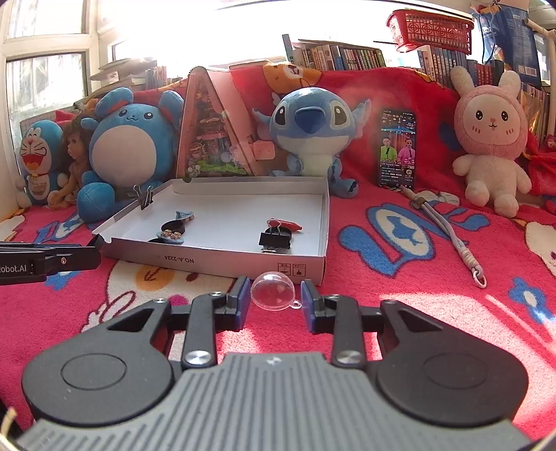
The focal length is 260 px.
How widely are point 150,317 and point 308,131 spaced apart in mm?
371

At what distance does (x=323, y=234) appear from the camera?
286 mm

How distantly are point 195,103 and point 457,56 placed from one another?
0.578m

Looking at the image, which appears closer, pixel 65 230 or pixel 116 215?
pixel 116 215

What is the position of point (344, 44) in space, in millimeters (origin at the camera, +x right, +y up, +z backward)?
(154, 397, -467)

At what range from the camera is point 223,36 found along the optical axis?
2.070 ft

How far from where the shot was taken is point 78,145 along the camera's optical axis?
44.5 cm

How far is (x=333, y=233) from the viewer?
32.5 cm

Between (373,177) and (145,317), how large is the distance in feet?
1.591

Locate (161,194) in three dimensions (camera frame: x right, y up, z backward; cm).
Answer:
(-20.9, 5.0, -44.2)

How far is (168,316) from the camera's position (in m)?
0.080

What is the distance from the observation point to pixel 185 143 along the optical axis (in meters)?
0.453

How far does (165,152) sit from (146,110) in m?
0.101

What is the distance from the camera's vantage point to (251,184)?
0.445 meters

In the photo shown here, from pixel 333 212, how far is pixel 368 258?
0.121m

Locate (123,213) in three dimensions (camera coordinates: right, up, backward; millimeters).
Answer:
(-232, 12, -348)

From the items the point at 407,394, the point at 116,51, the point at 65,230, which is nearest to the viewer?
the point at 407,394

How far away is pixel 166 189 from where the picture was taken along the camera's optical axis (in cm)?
45.8

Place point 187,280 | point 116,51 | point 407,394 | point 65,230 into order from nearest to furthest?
1. point 407,394
2. point 187,280
3. point 65,230
4. point 116,51

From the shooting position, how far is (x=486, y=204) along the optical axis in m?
0.353

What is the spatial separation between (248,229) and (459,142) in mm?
441

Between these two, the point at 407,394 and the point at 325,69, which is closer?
the point at 407,394

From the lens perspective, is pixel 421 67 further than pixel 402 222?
Yes
